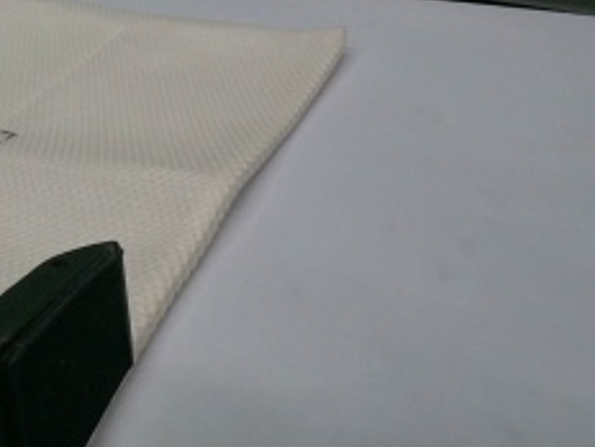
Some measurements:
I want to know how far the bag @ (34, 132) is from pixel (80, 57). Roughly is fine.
Somewhere around 81mm.
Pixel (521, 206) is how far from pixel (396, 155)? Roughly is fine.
They're about 64mm apart.
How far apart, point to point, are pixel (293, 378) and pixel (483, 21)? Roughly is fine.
roughly 305mm
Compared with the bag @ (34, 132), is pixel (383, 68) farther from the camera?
Yes
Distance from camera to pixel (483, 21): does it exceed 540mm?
No
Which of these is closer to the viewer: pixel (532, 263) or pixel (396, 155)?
The nearer one is pixel (532, 263).
